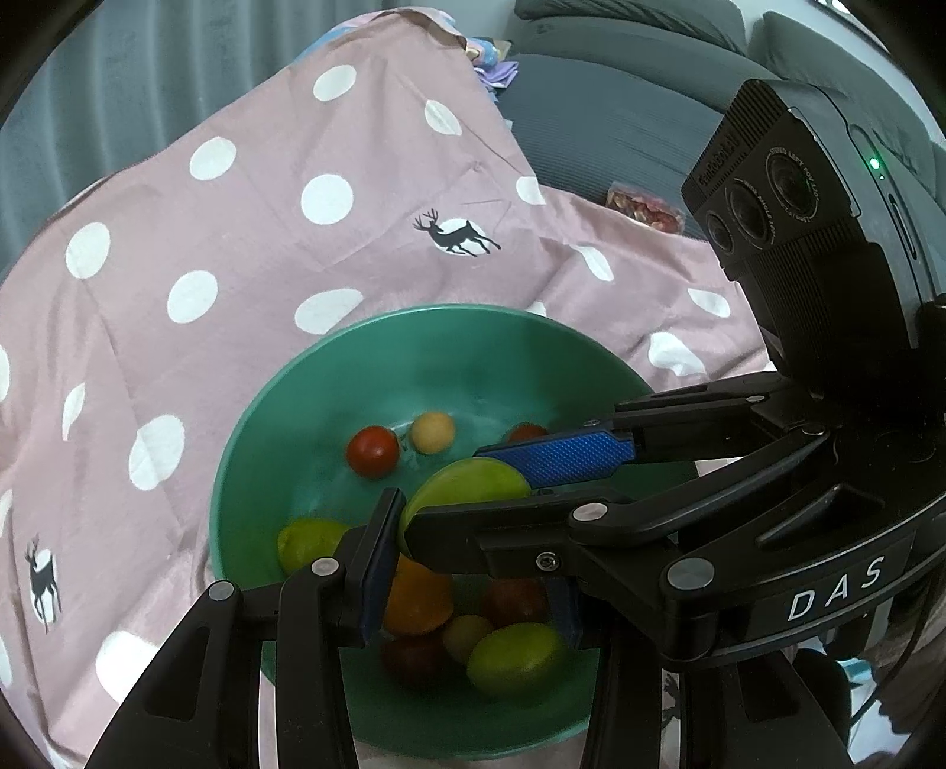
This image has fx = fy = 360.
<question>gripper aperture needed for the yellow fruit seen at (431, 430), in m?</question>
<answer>0.027 meters</answer>
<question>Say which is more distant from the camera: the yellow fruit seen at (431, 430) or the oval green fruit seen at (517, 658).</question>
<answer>The yellow fruit</answer>
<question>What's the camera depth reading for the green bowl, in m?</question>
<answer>0.213 meters</answer>
